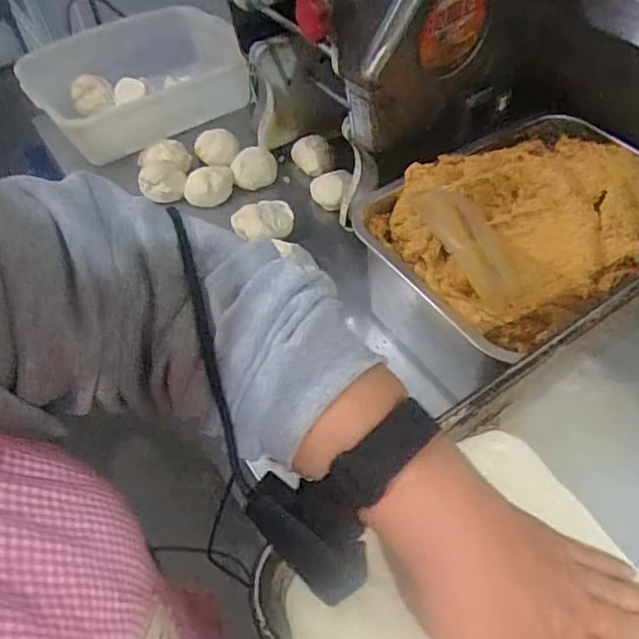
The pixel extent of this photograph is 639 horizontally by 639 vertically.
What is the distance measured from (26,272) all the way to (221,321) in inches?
3.37

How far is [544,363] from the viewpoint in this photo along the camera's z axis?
427mm

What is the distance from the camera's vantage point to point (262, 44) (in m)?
0.751

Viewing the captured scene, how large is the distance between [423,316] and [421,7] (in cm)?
31.4

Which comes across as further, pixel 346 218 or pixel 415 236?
pixel 346 218

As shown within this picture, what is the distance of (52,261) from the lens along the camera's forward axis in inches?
9.42

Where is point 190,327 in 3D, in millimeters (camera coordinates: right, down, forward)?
(-64, 4, 277)

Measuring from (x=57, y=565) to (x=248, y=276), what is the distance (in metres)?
0.148

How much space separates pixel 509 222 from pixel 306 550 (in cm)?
41.0

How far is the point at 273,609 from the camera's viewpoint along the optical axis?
332 millimetres

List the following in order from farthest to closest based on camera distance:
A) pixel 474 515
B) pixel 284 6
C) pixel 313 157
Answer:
1. pixel 313 157
2. pixel 284 6
3. pixel 474 515

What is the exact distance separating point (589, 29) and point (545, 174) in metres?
0.240

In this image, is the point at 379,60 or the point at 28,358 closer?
the point at 28,358

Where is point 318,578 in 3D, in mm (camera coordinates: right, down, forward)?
(-1, 132, 283)

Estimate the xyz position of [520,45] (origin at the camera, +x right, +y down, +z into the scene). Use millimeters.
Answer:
(248, -339, 691)

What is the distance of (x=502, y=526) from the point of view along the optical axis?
274mm

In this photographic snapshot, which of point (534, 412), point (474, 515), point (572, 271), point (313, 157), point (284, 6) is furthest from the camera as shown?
point (313, 157)

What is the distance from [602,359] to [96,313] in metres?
0.366

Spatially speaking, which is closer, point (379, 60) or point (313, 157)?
point (379, 60)

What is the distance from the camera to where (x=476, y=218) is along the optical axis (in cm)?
51.3

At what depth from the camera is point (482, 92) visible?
2.283ft

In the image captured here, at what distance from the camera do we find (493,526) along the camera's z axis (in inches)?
10.73

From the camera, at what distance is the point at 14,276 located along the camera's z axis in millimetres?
228
